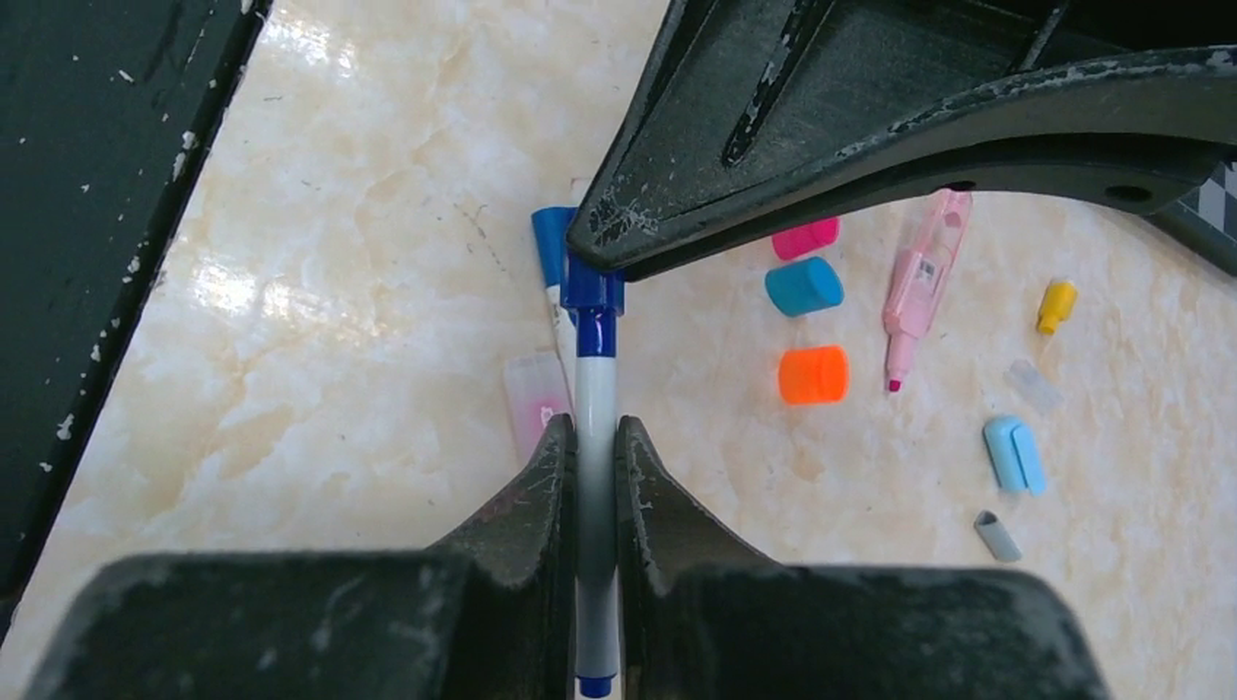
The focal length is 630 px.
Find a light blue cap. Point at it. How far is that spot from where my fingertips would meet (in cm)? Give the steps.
Where the fingertips would meet: pixel (602, 441), depth ≈ 14.9 cm
Light blue cap: pixel (1011, 452), depth ≈ 35.6 cm
Forward = object depth - fingertip depth = 35.6 - 14.9 = 20.7 cm
Right of the fingertips ≈ 22.7 cm
Down from the fingertips ≈ 3.6 cm
Straight-line distance = sqrt(forward^2 + right^2 + down^2) = sqrt(20.7^2 + 22.7^2 + 3.6^2) = 30.9 cm
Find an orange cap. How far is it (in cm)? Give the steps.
Location: (813, 375)
Edges: (778, 379), (849, 372)
Span in the image = sqrt((849 - 778)^2 + (379 - 372)^2) = 71 px
True span ≈ 3.3 cm
Depth = focal length * true span / span in the image = 630 * 3.3 / 71 = 29.3 cm
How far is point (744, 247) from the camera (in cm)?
30.7
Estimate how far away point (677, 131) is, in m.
0.126
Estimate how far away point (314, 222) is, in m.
0.226
